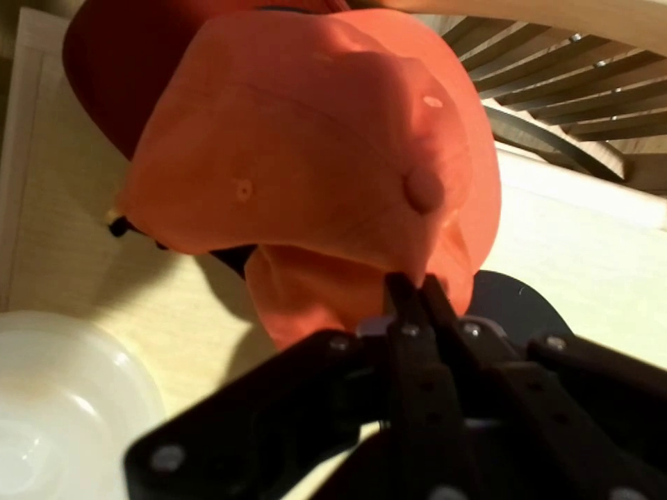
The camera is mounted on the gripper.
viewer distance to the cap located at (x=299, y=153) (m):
0.169
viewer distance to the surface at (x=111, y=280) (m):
0.398
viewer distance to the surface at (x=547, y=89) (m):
0.522
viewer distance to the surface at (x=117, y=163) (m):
0.376
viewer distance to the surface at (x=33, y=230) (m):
0.378
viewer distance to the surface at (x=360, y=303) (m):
0.180
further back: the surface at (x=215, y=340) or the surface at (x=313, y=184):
surface at (x=215, y=340)
